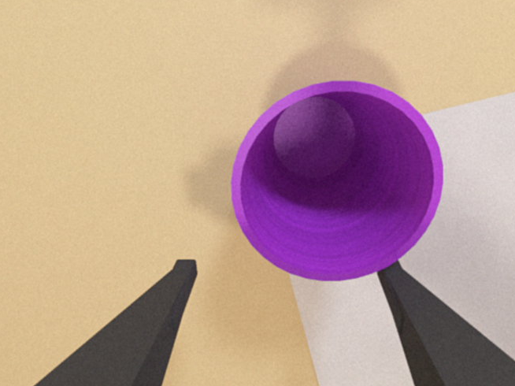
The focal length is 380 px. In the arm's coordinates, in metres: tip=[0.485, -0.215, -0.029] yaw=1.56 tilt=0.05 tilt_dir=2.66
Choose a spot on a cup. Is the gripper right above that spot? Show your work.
Cup: pixel (337, 180)
Where the gripper would land: (283, 200)
Gap right in the image: about 0.027 m
Gap up in the image: about 0.015 m
Image right, in the arm's axes = (cos(yaw), sin(yaw)) = (cos(1.56), sin(1.56)) = (0.011, 1.000)
Image up, in the arm's axes = (-sin(yaw), cos(yaw)) = (-1.000, 0.011)
Move = gap right * image right + gap up * image up = 0.027 * (0.011, 1.000) + 0.015 * (-1.000, 0.011) = (-0.015, 0.027) m
Goal = tip + move = (0.485, -0.215) + (-0.015, 0.027) = (0.470, -0.188) m
Distance to move = sqrt((-0.015)^2 + 0.027^2) = 0.031 m
Lined up (within 0.02 m)? 0.031 >= 0.02, so no
